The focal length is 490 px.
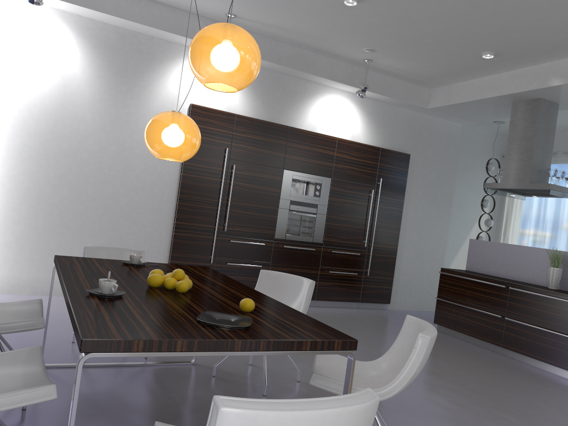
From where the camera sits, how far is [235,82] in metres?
2.35

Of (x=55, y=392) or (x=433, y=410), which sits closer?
(x=55, y=392)

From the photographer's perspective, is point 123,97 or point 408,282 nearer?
point 123,97

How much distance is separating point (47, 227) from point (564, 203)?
8.40m

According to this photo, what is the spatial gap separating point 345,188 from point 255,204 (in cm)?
147

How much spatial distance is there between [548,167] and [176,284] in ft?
18.4

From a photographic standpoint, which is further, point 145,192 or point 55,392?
point 145,192

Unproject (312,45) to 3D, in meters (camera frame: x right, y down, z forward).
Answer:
(0.37, -2.17, 6.36)

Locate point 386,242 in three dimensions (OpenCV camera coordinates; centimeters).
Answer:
(161, 46, 769)

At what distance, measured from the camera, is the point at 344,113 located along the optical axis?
23.8 feet

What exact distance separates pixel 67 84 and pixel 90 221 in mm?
1564

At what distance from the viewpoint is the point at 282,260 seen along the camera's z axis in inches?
270

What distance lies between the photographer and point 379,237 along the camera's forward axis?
7616 mm

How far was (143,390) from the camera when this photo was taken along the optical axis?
325 centimetres

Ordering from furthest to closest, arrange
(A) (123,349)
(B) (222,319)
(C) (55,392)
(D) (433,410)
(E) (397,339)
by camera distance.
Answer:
(D) (433,410) > (E) (397,339) > (B) (222,319) > (C) (55,392) > (A) (123,349)

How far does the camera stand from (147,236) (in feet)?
19.9

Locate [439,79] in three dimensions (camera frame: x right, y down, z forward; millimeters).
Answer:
(2224, -1913, 7055)

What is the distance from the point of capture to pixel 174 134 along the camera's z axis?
2980 millimetres

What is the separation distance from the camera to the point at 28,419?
2.65m

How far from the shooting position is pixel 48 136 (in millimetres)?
5492

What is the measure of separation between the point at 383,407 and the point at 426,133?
5.47m

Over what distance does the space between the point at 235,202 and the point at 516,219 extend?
6.10m

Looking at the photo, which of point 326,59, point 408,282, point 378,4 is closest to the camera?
point 378,4
